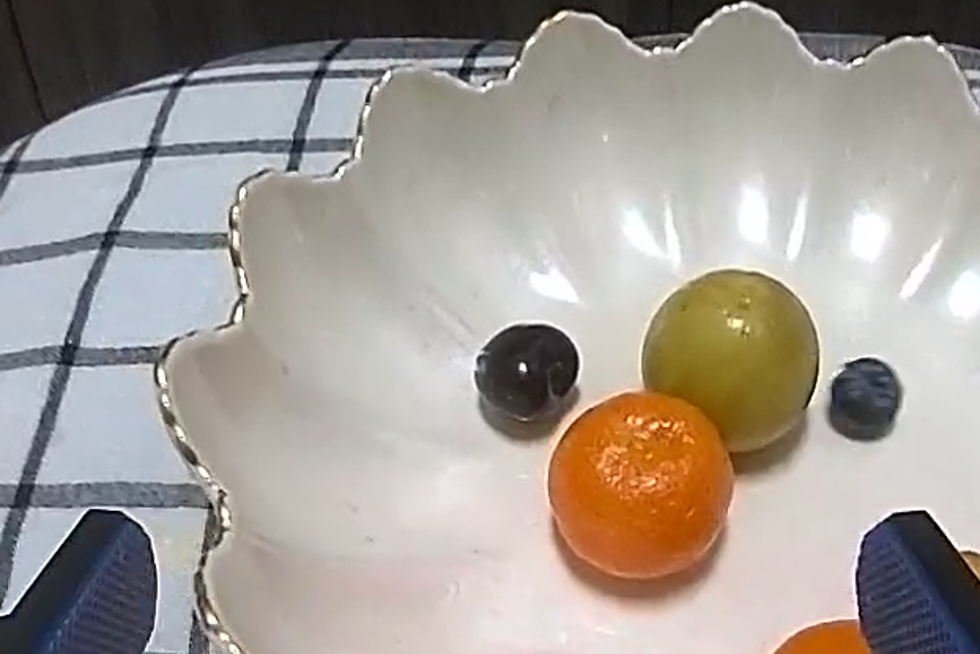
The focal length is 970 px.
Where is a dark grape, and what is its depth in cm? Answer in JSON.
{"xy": [522, 380], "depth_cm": 25.1}
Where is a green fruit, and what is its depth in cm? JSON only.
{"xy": [731, 356], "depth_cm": 23.2}
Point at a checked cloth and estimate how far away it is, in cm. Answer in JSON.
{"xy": [77, 290], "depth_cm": 30.6}
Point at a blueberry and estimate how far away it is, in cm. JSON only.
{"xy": [868, 396], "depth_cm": 25.2}
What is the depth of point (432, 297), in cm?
28.1
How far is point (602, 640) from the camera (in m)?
0.216
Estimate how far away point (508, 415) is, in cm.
26.4
